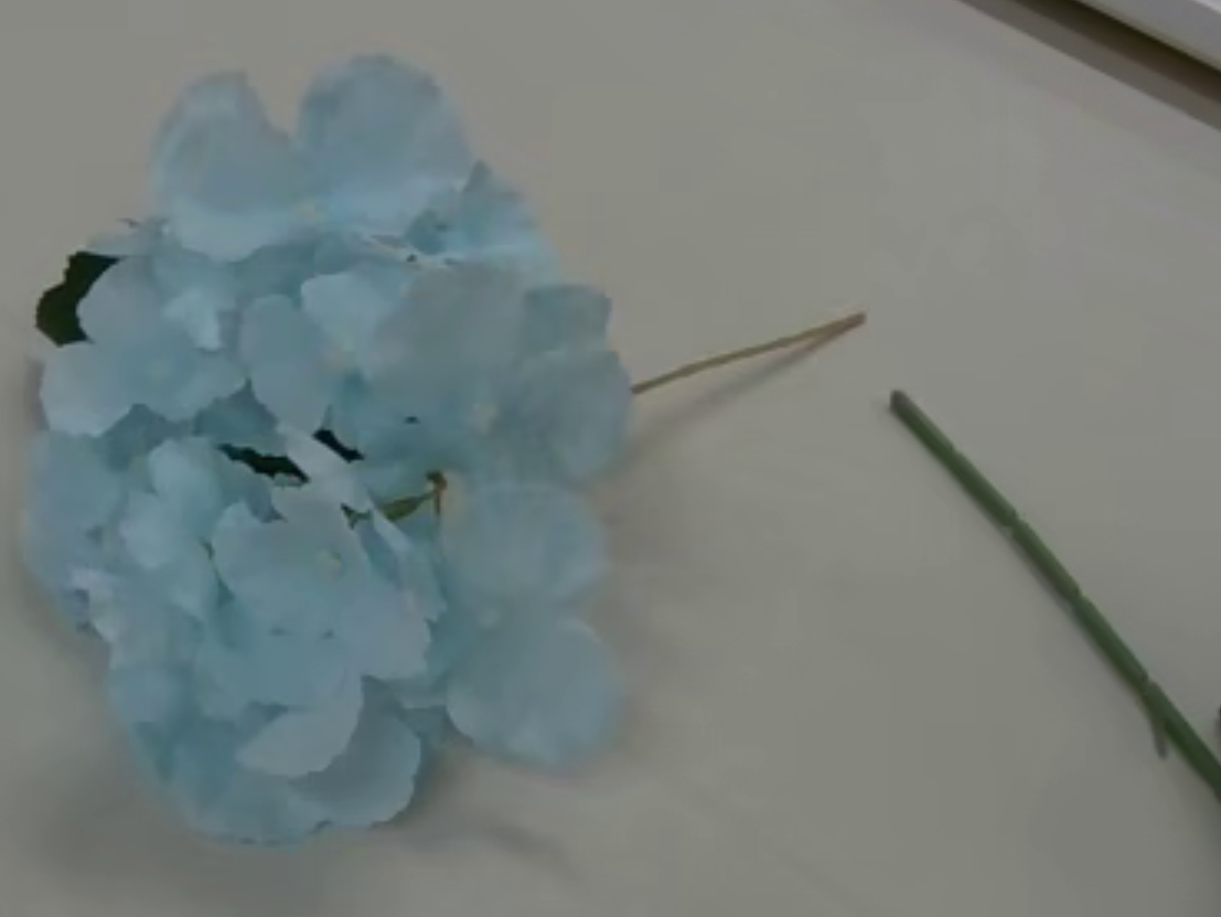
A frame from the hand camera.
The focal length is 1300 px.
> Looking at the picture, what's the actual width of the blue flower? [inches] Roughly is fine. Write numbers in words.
six inches
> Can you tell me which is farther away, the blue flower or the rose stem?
the rose stem
